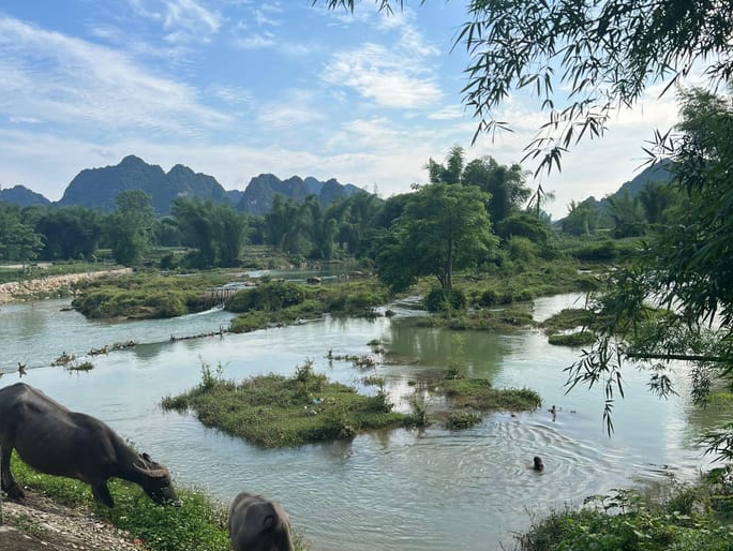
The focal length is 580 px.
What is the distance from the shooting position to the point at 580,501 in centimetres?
1084

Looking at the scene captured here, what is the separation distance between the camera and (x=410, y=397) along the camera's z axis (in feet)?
59.3

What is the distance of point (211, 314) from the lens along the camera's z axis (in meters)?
39.9

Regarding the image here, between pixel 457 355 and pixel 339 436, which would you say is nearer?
pixel 339 436

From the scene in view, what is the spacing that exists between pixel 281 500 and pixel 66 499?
4264 mm

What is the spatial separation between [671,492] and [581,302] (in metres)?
32.5

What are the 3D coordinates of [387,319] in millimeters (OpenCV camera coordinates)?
(1279, 2734, 35553)

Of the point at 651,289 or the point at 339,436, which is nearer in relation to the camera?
the point at 651,289

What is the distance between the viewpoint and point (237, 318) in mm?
35380

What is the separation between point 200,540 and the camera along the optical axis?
7091 millimetres

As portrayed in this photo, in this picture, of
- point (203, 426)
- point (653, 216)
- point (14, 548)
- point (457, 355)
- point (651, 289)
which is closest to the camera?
point (651, 289)

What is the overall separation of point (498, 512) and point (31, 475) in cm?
775

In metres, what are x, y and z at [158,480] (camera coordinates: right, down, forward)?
(-2.75, 2.71, 7.64)

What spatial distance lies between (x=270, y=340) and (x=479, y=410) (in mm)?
15623

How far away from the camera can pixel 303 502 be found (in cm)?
1112

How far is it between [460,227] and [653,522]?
112 ft

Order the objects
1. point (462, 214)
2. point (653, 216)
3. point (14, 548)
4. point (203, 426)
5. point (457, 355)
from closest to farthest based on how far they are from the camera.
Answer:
point (14, 548), point (203, 426), point (457, 355), point (462, 214), point (653, 216)

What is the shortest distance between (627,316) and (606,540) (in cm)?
302

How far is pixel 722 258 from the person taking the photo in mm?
3693

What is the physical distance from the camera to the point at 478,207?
41.3 meters

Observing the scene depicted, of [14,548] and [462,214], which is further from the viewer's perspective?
[462,214]

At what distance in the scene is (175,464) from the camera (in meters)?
13.1

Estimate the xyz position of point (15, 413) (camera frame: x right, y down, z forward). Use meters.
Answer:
(-4.60, 1.81, 7.63)
